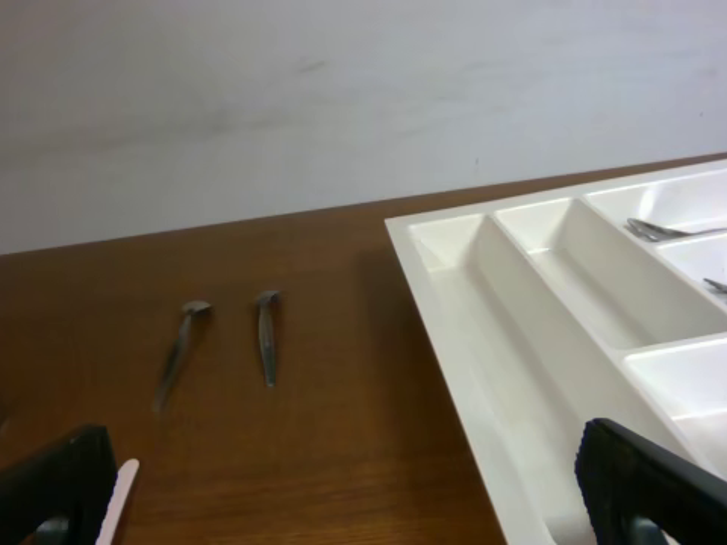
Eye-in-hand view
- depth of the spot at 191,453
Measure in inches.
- 12.4 inches
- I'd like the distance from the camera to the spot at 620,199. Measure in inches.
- 17.9 inches
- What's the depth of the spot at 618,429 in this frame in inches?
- 3.4 inches
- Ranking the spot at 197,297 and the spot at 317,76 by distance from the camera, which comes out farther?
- the spot at 317,76
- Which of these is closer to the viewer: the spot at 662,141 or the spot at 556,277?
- the spot at 556,277
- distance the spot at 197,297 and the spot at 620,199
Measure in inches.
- 16.2 inches
